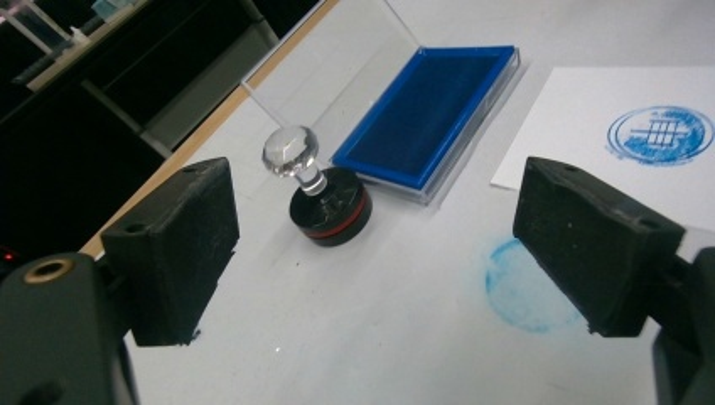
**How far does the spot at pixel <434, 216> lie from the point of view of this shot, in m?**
0.222 metres.

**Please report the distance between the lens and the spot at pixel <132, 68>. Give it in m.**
1.444 metres.

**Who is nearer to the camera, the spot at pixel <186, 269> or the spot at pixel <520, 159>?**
The spot at pixel <186, 269>.

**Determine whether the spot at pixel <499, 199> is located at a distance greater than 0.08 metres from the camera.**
Yes.

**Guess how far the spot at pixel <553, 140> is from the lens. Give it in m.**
0.216 metres.

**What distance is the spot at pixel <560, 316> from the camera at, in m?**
0.160 metres.

